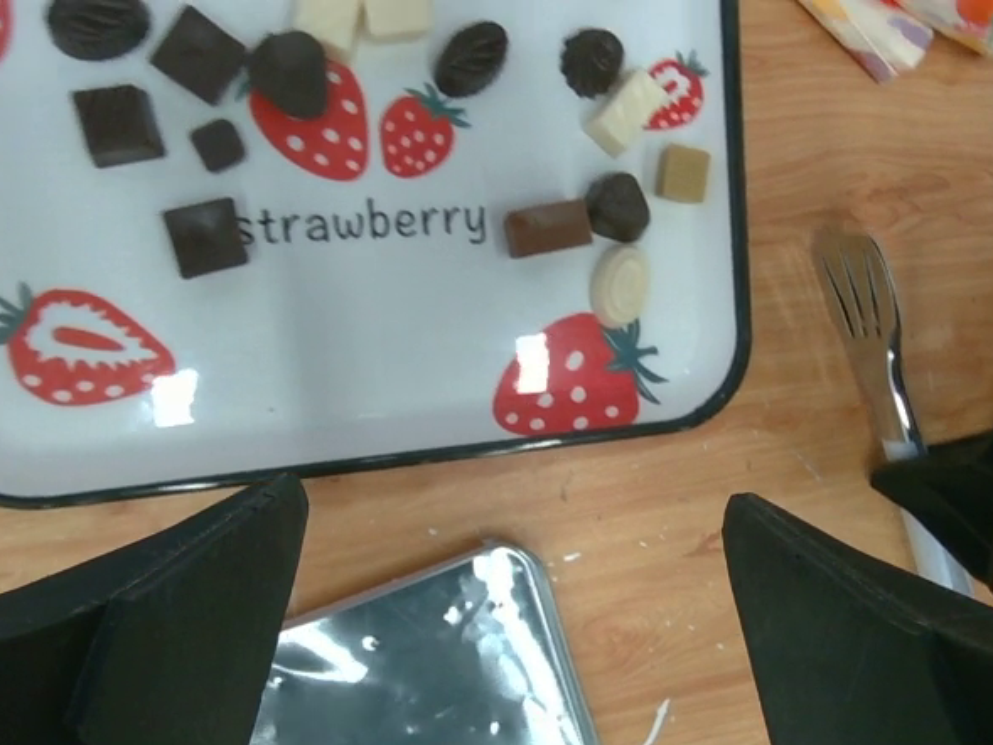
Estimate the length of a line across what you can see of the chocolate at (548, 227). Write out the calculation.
Real span ≈ 3.7 cm
Endpoints: (506, 236), (588, 219)
Apparent span = √((588 − 506)² + (236 − 219)²) = 84 px
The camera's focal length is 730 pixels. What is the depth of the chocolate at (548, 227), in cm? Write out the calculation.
Distance = focal length × real span ÷ apparent span = 730 × 3.7 ÷ 84 = 32.2 cm
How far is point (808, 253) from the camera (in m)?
0.376
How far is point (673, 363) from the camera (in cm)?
35.8
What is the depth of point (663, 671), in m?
0.377
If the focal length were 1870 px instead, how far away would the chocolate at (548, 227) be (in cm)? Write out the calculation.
Distance = focal length × real span ÷ apparent span = 1870 × 3.7 ÷ 84 = 82.4 cm
